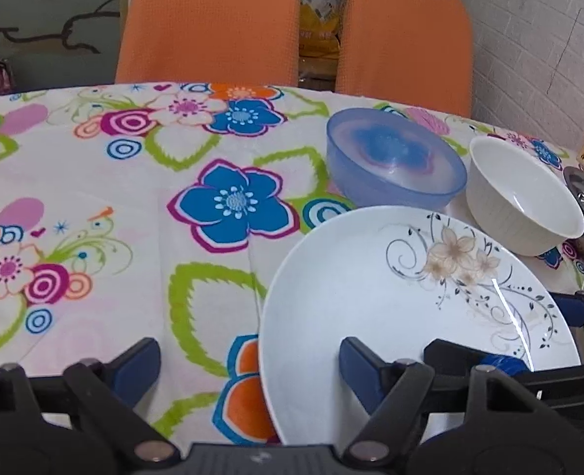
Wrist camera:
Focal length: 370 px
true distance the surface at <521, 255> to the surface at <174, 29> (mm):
713
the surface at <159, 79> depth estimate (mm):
681
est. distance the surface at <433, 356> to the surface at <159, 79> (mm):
736
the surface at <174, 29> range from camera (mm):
633
